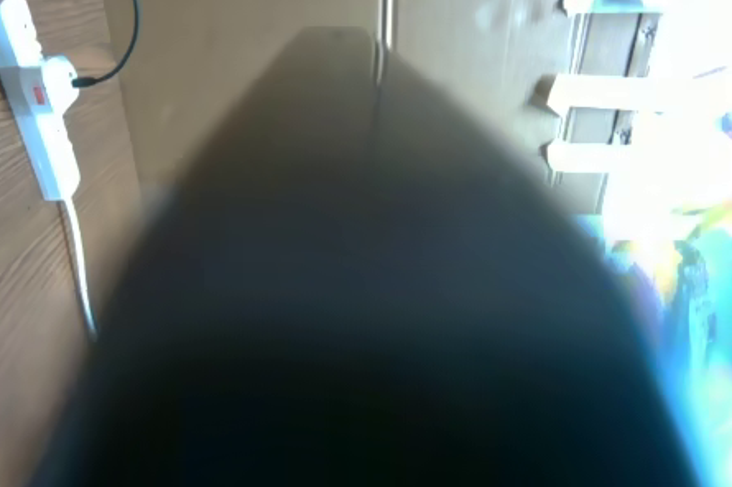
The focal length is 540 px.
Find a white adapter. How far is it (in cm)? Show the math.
Pixel: (37, 78)
Endpoints: (10, 106), (72, 83)
Span in pixels = sqrt((72 - 10)^2 + (106 - 83)^2) = 66 px
True span ≈ 6.5 cm
Depth = focal length * true span / span in pixels = 540 * 6.5 / 66 = 53.2 cm
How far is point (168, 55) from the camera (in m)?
0.86
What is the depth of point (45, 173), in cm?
58.2
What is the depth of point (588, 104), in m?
0.88
